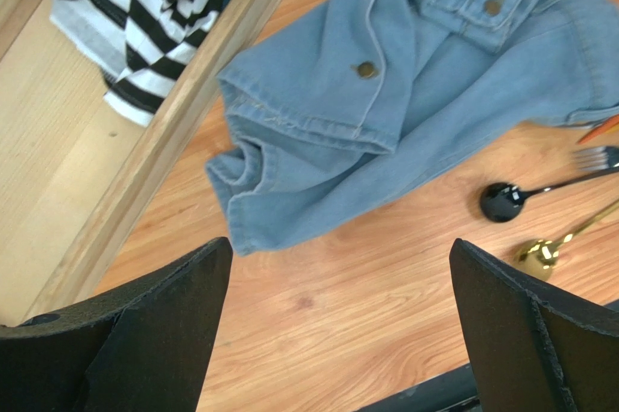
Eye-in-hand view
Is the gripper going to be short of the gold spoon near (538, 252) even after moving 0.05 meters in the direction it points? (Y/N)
Y
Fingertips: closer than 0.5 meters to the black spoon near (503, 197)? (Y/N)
Y
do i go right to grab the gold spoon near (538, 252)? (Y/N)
Y
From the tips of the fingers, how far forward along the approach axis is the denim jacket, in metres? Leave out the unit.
0.226
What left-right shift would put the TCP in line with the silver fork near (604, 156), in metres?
0.259 right
